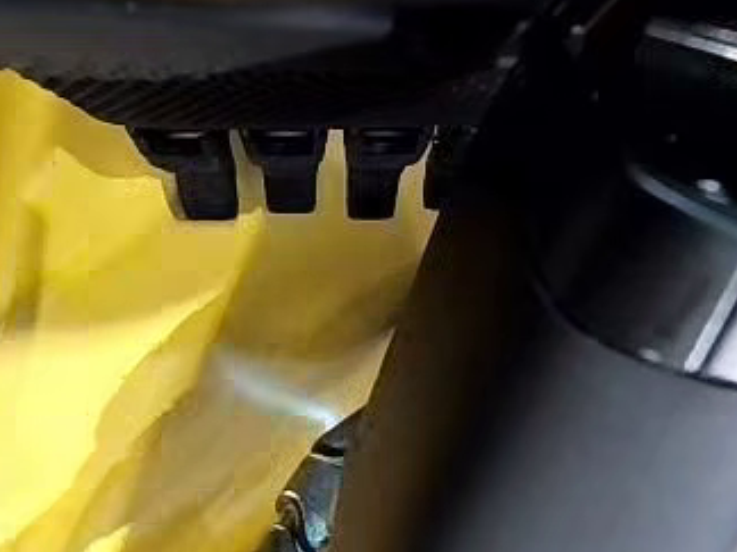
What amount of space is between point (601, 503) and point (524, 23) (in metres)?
0.044

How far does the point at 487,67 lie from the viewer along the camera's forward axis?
6.9 centimetres

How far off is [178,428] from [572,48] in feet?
0.752

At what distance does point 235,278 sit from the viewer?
221 millimetres

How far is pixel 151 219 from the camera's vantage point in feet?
0.579

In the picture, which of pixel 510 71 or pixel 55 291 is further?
pixel 55 291

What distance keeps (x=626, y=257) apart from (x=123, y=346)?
17.3 cm

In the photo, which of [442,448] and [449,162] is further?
[449,162]

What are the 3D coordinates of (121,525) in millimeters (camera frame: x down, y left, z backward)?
(101, 100, -278)

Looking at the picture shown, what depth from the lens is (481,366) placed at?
2.69 inches

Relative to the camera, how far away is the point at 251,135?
0.399ft

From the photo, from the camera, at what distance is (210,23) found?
0.063 m

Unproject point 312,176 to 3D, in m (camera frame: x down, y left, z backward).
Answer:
(-0.020, 0.011, -0.140)

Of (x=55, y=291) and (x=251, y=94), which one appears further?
(x=55, y=291)

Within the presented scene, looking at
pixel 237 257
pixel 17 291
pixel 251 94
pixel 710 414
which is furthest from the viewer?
pixel 237 257

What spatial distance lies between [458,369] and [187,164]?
0.075 metres

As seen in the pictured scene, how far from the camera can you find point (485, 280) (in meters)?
0.067

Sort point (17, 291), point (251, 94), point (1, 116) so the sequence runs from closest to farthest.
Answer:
1. point (251, 94)
2. point (1, 116)
3. point (17, 291)

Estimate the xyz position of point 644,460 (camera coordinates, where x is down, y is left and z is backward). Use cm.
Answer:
(1.6, -2.4, -6.2)

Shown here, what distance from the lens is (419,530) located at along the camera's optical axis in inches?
3.15

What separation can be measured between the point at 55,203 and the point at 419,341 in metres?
0.108

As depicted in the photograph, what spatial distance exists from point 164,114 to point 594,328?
0.195 ft

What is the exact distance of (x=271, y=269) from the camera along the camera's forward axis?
0.761ft
